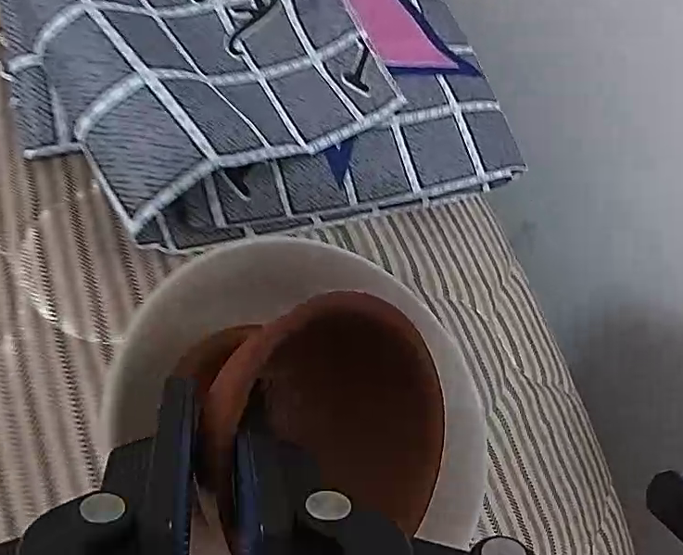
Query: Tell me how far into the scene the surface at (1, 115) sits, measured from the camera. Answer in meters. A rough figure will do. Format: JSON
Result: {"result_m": 0.21}
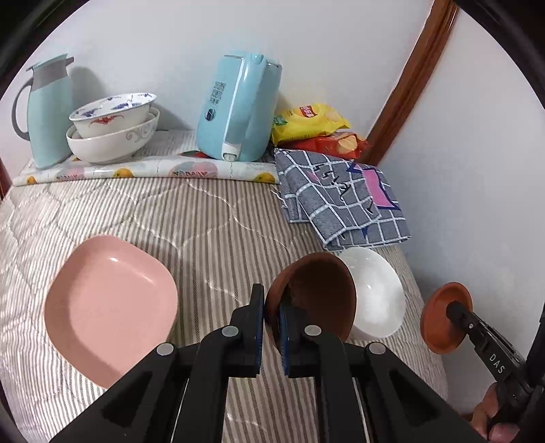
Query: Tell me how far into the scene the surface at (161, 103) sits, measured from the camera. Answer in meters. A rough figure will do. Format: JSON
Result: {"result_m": 0.36}
